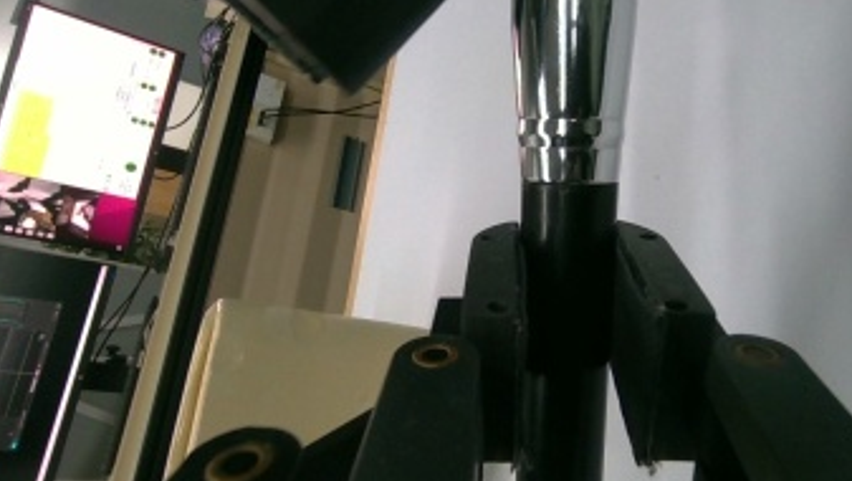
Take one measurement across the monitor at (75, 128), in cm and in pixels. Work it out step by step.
Actual span ≈ 58.2 cm
Endpoints: (45, 238), (103, 28)
Span in pixels = √((103 − 45)² + (238 − 28)²) = 218 px
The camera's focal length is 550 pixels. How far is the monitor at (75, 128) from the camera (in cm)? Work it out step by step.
Distance = focal length × actual span / span in pixels = 550 × 58.2 / 218 = 146.8 cm
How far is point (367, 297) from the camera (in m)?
0.402
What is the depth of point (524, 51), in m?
0.083
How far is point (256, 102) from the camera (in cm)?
138.4
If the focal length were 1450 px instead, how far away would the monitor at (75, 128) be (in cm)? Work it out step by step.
Distance = focal length × actual span / span in pixels = 1450 × 58.2 / 218 = 387.1 cm
